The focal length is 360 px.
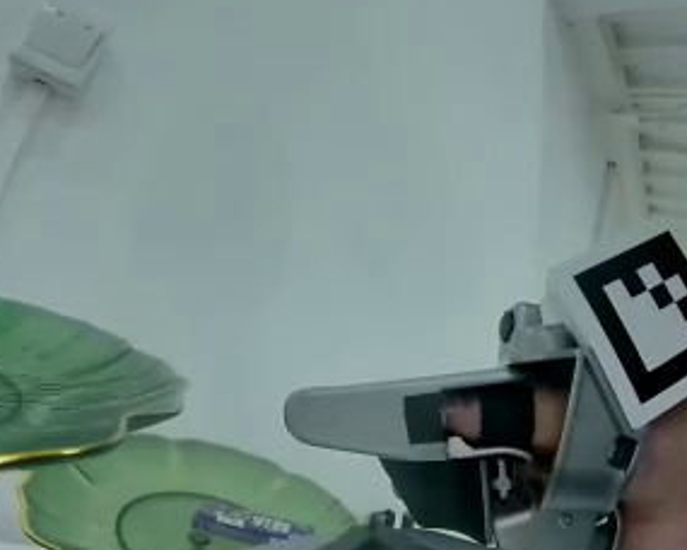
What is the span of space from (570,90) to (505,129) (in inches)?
24.79

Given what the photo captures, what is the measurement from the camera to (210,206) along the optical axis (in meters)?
0.473

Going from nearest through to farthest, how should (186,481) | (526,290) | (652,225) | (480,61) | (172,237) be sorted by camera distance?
(652,225) → (186,481) → (172,237) → (480,61) → (526,290)

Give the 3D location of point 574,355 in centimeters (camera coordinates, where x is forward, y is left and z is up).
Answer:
(10.8, -7.9, -2.5)

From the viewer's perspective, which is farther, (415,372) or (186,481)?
(415,372)

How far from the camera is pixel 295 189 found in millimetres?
550

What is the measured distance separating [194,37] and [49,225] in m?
0.289

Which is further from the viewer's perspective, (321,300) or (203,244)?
(321,300)

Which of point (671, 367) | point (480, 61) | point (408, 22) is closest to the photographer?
point (671, 367)

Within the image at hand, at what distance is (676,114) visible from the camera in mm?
1414

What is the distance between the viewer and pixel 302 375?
1.925ft

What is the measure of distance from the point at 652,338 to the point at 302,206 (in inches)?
19.94

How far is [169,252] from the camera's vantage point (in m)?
0.443

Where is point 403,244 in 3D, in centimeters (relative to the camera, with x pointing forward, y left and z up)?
(71.3, -11.7, 6.1)

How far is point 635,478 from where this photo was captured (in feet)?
0.307

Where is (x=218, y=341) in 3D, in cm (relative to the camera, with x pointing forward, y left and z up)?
(49.0, 17.6, -8.9)

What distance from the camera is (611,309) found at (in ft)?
0.357

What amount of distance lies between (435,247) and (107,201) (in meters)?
0.607

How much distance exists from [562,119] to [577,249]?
60.0 cm

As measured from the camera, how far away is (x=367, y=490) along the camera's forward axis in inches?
28.51

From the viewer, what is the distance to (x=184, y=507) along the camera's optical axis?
0.666 feet

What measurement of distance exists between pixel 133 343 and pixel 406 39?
2.286ft

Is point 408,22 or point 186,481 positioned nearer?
point 186,481
